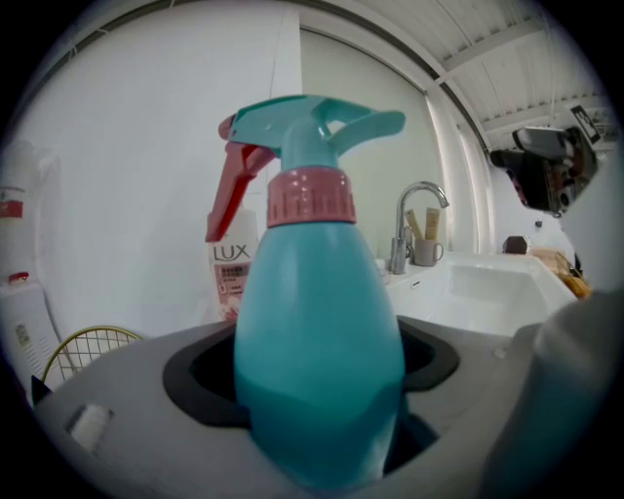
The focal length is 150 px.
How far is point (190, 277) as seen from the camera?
262 millimetres

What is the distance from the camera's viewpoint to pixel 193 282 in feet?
0.868

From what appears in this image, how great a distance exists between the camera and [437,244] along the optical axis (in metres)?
0.440

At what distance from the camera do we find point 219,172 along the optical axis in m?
0.275

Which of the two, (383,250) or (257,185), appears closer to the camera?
(257,185)

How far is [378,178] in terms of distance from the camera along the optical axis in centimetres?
65.6

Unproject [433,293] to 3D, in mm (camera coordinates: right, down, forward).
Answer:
(465, 178, 467)

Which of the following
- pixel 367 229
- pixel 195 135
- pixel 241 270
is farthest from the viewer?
pixel 367 229

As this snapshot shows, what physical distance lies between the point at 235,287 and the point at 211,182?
0.832 feet

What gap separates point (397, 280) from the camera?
36.0 cm

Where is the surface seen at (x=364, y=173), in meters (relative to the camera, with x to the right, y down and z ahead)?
(0.232, -0.342, 0.616)

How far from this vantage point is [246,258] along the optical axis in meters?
0.176

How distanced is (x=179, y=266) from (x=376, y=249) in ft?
2.350

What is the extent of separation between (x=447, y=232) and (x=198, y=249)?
1.605m

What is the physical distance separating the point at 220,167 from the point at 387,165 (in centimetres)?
77.5

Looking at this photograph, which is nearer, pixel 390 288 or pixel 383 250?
pixel 390 288

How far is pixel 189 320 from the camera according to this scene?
257mm
